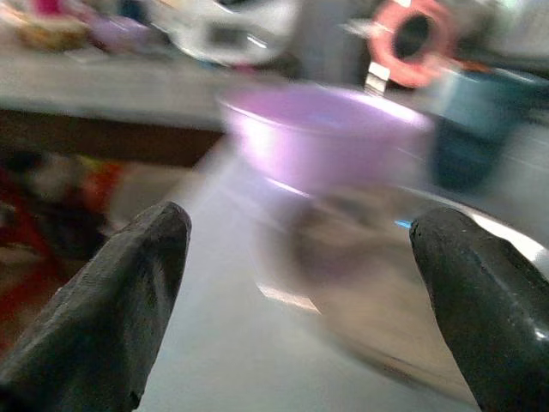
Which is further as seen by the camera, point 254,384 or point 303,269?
point 303,269

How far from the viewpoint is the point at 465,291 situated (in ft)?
0.235

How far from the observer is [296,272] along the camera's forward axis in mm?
188

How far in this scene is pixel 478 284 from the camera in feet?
0.221

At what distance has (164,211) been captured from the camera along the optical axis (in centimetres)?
8.8

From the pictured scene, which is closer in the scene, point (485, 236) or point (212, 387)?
point (485, 236)

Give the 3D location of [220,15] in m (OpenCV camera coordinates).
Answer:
(-0.131, -0.435, 0.810)

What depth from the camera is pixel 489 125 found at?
0.255 metres

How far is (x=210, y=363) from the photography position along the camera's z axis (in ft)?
0.447

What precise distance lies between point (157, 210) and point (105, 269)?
0.026m

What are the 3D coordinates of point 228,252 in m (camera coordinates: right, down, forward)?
(-0.028, 0.030, 0.200)

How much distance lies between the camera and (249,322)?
15.6 cm

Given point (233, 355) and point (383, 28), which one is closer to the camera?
point (233, 355)

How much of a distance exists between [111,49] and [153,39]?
5.19 inches

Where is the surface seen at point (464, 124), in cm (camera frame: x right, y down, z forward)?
(14.7, -6.0, 27.2)

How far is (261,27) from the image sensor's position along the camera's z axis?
2.600ft

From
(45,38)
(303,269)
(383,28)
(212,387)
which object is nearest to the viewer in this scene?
(212,387)

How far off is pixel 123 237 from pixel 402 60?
726 millimetres

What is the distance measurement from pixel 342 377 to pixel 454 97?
0.803 ft

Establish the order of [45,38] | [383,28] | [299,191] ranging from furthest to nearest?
1. [45,38]
2. [383,28]
3. [299,191]

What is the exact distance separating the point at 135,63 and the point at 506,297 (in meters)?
0.852

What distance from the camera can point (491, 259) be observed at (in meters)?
0.067

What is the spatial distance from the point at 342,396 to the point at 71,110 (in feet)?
1.710
